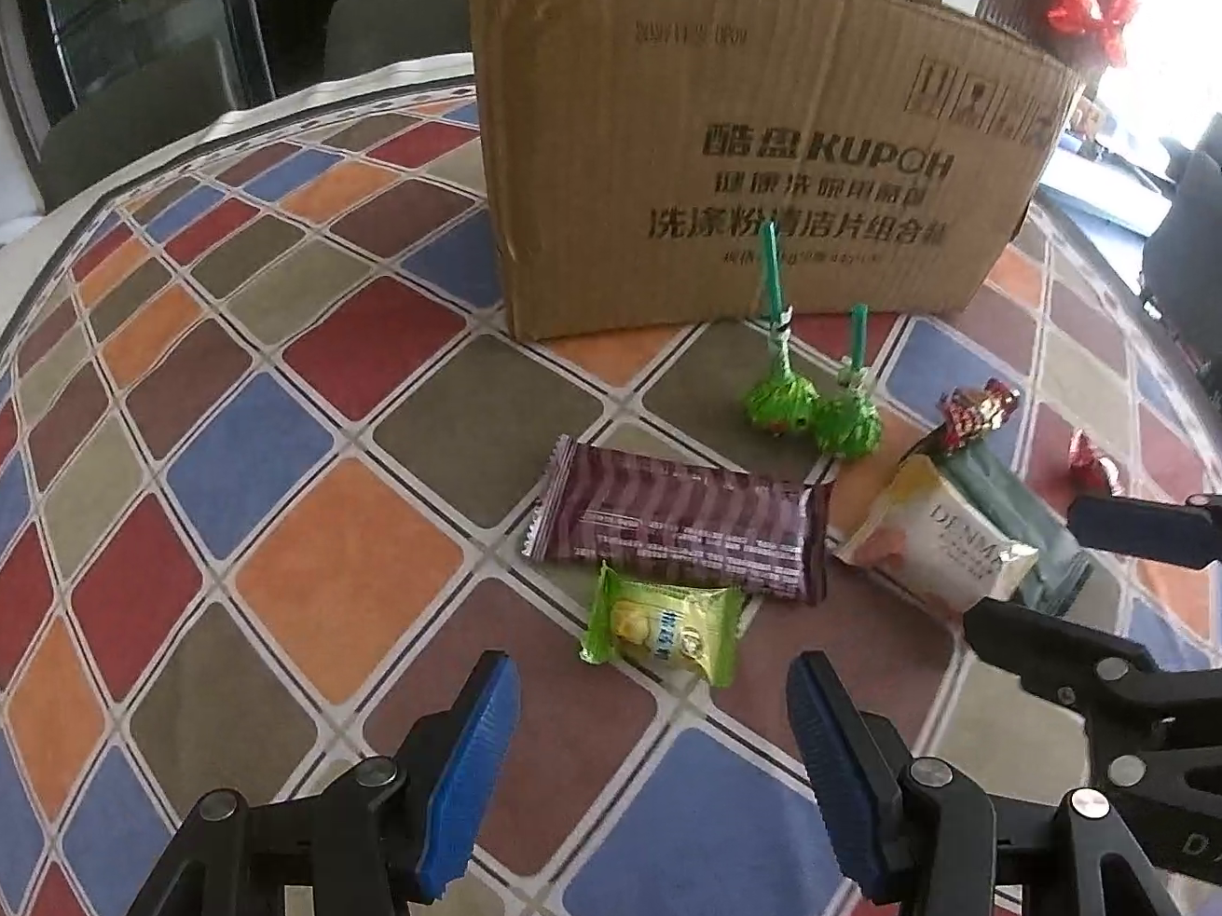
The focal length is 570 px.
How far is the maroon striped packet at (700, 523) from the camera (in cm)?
18.7
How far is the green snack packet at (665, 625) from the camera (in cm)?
16.7
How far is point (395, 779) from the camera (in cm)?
7.3
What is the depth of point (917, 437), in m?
0.216
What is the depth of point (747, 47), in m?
0.122
